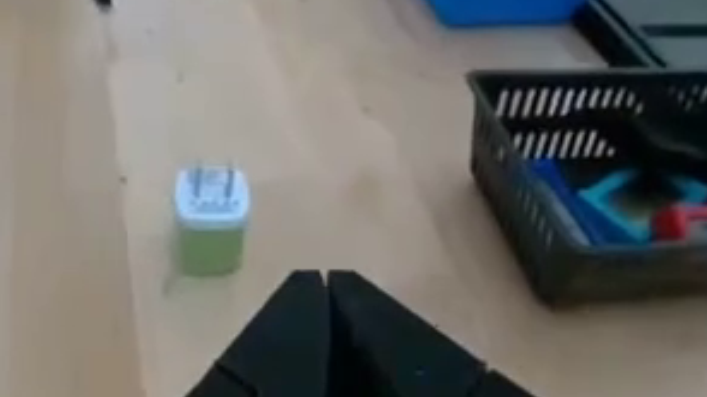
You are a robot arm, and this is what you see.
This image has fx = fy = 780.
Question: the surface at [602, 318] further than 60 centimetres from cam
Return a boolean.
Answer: false

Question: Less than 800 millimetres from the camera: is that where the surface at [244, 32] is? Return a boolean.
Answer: true

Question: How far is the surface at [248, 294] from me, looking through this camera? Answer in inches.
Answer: roughly 12.5 inches

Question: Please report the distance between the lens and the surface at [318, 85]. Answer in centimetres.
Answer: roughly 42.9 centimetres

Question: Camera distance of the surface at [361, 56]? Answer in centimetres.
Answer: roughly 45.8 centimetres

